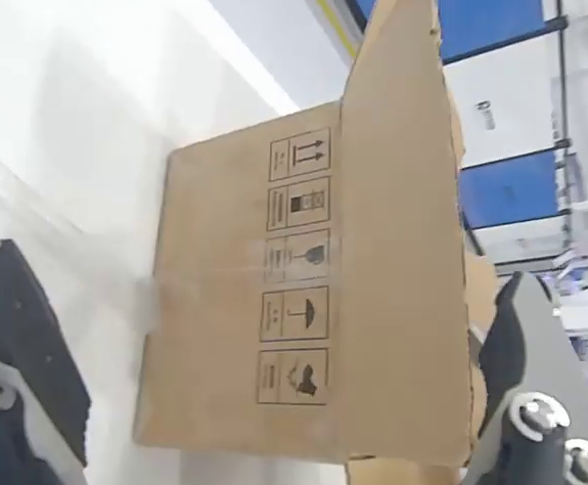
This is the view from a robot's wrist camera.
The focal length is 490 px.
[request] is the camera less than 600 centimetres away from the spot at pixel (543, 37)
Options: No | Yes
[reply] Yes
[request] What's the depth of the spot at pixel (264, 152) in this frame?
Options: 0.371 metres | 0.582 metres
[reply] 0.371 metres
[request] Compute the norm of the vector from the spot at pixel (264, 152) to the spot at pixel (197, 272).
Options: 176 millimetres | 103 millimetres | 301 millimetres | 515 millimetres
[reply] 103 millimetres
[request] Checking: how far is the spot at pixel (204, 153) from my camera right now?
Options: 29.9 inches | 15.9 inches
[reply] 15.9 inches
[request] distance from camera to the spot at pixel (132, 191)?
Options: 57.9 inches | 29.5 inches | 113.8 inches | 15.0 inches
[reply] 15.0 inches
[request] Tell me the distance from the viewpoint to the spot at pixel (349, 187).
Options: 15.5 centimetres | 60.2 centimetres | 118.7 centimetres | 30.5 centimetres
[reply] 30.5 centimetres
